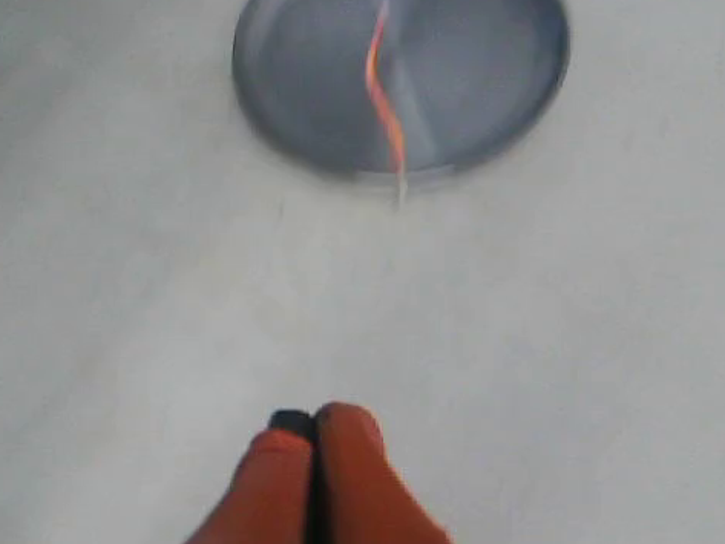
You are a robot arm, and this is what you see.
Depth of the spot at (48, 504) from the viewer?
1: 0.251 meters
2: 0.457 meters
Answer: 2
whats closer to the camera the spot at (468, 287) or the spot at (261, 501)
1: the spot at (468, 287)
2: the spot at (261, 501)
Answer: 2
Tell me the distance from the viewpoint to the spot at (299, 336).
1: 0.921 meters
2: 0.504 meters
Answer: 2
